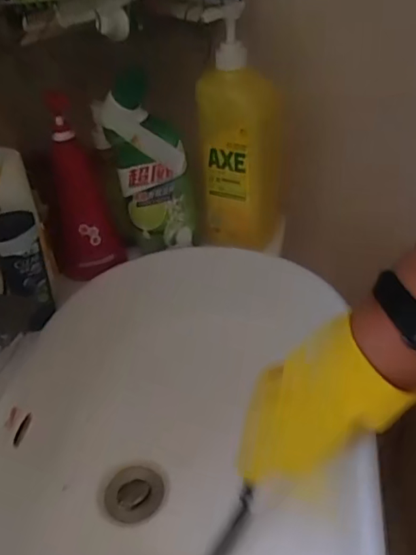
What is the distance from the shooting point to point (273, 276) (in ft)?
2.036

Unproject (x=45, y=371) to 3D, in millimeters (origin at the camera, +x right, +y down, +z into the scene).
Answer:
(-175, 101, 574)

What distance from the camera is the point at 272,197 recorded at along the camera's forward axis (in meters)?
0.653

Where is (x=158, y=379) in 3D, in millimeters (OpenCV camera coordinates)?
(-56, 116, 606)

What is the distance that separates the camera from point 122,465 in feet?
1.835

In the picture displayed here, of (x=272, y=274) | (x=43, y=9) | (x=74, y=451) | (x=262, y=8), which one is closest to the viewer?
(x=43, y=9)

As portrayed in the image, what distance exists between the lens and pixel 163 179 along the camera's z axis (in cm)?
59.1

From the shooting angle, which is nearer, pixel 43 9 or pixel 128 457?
pixel 43 9

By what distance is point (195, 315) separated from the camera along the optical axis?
2.052 feet

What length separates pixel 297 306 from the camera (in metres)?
0.608

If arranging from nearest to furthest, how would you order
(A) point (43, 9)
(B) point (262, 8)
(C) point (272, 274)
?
1. (A) point (43, 9)
2. (C) point (272, 274)
3. (B) point (262, 8)

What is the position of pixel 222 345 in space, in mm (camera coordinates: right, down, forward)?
(17, 79, 618)

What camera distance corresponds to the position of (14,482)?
53.3 cm

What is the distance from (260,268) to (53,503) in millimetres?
335

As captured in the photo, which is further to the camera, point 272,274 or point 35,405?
point 272,274

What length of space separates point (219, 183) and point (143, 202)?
9.4 cm

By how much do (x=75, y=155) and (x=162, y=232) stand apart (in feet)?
0.446

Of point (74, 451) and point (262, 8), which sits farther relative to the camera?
point (262, 8)

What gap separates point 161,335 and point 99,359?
0.075 metres

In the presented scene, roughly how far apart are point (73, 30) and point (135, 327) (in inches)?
12.26

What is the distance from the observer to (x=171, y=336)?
62.2 cm

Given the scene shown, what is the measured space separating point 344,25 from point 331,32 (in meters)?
0.039

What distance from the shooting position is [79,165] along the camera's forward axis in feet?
1.965
